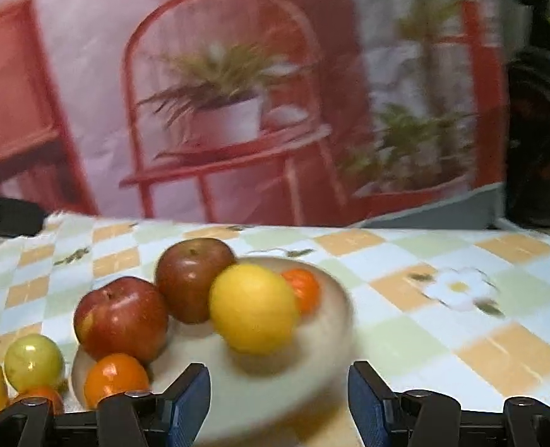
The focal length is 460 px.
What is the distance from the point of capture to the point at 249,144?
0.980m

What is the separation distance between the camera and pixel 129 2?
811 mm

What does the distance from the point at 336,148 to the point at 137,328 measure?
0.821 metres

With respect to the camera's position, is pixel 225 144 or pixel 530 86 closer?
pixel 225 144

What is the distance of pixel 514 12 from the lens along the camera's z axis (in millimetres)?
1064

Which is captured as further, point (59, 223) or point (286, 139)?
point (286, 139)

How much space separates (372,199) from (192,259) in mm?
833

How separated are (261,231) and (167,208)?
52.6 cm

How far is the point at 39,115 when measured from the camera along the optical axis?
0.833 m

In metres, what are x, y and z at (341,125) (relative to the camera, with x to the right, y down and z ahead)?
(0.147, -0.218, 1.025)

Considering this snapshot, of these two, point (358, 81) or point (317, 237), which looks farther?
point (358, 81)

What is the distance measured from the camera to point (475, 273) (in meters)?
0.345

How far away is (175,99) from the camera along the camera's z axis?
906 millimetres

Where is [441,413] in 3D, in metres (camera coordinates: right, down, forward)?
(0.033, 0.037, 0.085)

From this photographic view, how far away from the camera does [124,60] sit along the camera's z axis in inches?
33.46

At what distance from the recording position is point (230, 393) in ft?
0.891

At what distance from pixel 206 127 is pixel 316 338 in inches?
28.23

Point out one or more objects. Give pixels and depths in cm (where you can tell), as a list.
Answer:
- beige plate [333,326]
- darker apple [194,278]: 32.4 cm
- greenish fruit [34,362]: 28.2 cm
- red apple [121,319]: 28.2 cm
- printed backdrop [206,73]: 90.5 cm
- yellow citrus [254,307]: 27.7 cm
